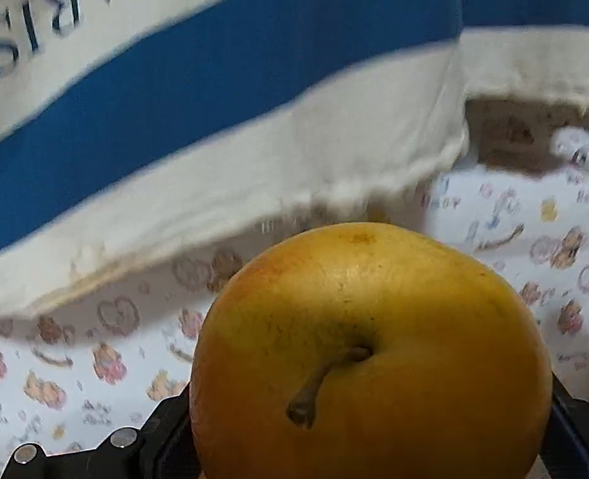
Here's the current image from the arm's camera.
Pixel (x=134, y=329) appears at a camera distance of 277 mm.
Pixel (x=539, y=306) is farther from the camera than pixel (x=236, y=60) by 114 mm.
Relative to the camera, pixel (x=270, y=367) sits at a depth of 71 mm.
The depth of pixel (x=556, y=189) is 240 mm.
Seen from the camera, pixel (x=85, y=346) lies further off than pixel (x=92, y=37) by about 110 mm.
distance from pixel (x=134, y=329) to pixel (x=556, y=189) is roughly 337 mm
